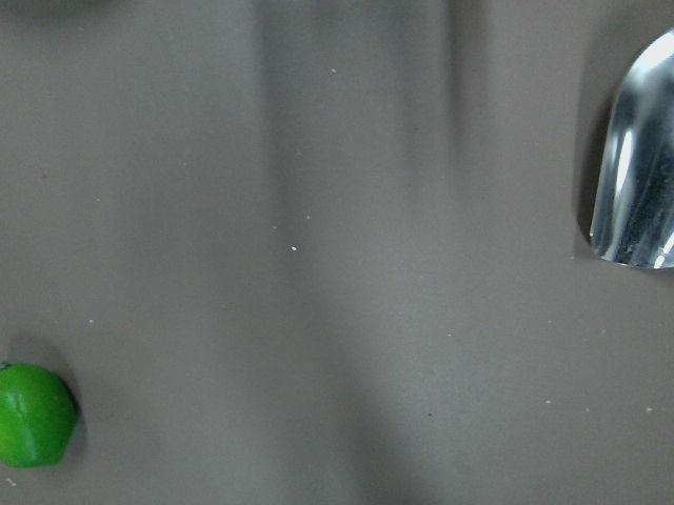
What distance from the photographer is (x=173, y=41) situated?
316mm

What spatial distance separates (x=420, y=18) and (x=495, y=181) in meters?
0.113

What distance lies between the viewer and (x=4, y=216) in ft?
1.104

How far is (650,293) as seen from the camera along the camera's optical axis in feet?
1.041

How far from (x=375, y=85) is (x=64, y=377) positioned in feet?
0.972

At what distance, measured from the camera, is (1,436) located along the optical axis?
0.995 ft

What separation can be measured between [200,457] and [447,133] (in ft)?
0.925

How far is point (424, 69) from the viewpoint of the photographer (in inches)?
12.17

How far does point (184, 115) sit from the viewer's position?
1.052 feet

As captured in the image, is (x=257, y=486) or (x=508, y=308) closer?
(x=508, y=308)

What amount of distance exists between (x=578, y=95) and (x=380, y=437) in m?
0.260

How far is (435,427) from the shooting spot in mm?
336

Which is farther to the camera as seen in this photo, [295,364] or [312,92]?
[295,364]

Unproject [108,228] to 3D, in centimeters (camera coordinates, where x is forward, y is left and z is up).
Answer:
(33.3, 15.7, 1.5)

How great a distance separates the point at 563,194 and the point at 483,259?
0.065 m

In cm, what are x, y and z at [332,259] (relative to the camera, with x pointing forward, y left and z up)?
(32.6, 0.4, -0.6)

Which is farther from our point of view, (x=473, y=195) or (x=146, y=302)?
(x=146, y=302)

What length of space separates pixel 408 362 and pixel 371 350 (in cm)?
2.6

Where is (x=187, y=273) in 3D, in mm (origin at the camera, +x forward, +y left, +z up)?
(333, 103, -15)

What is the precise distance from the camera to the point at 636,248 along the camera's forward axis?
30.1 centimetres

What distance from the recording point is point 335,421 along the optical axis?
0.339m
